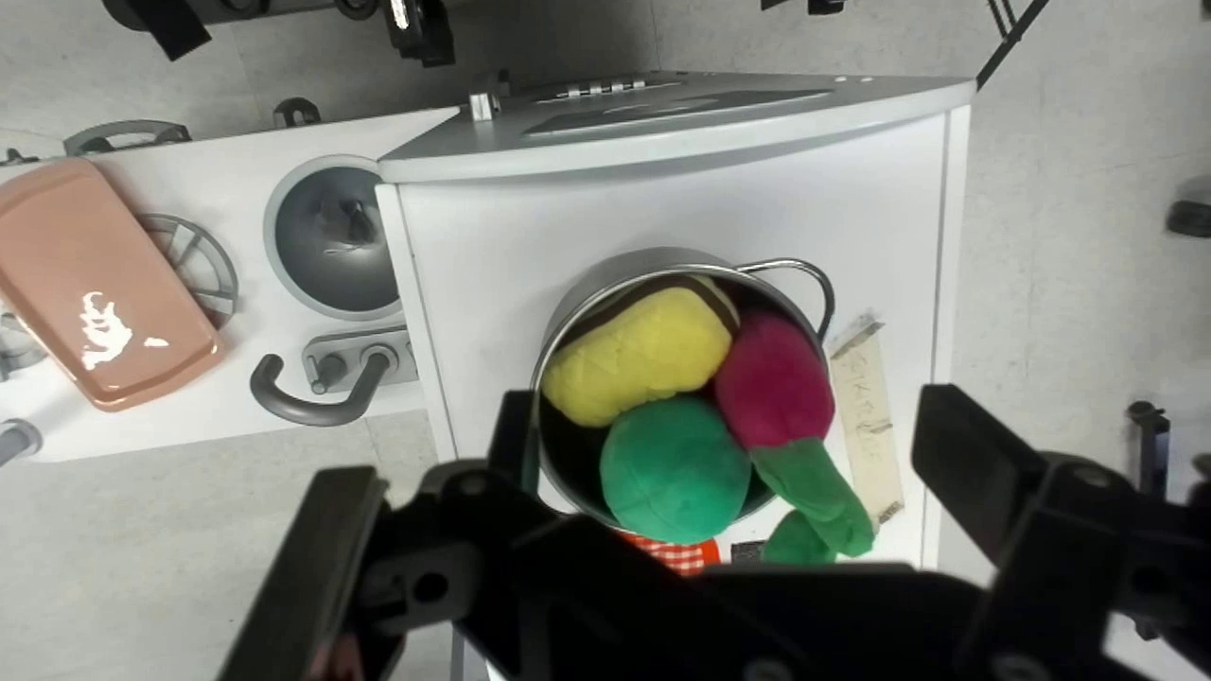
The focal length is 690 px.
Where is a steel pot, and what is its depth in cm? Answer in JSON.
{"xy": [570, 443], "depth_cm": 30.0}
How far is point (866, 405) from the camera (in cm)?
33.9
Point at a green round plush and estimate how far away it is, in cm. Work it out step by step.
Location: (675, 462)
Endpoints: (631, 410), (713, 535)
Span in pixels = sqrt((713 - 631)^2 + (535 - 410)^2) = 149 px
Physical span ≈ 5.7 cm
Distance from the camera = focal length * physical span / span in pixels = 690 * 5.7 / 149 = 26.4 cm
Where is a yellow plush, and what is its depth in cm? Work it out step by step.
Location: (645, 351)
Endpoints: (616, 295), (658, 398)
Span in pixels = sqrt((658 - 616)^2 + (398 - 295)^2) = 111 px
Physical span ≈ 4.4 cm
Distance from the camera = focal length * physical span / span in pixels = 690 * 4.4 / 111 = 27.4 cm
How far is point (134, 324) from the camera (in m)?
0.655
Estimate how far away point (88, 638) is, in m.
1.322
